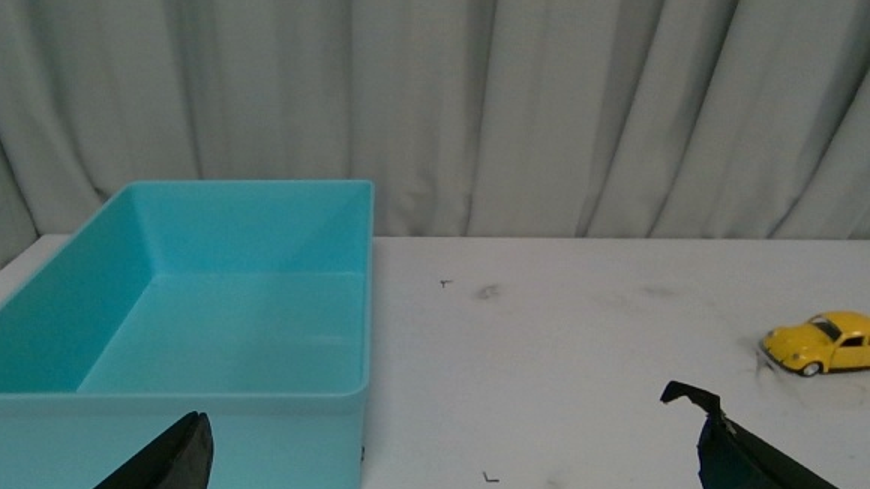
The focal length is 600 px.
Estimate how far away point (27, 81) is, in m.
0.586
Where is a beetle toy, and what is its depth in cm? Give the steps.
Pixel: (819, 341)
Edge pixels: (813, 316), (819, 372)
Apparent size = √((819 − 813)² + (372 − 316)²) = 56 px
Physical size ≈ 4.7 cm
Distance from the camera = focal length × physical size / apparent size = 600 × 4.7 / 56 = 50.4 cm
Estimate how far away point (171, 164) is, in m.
0.624
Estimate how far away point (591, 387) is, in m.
0.500
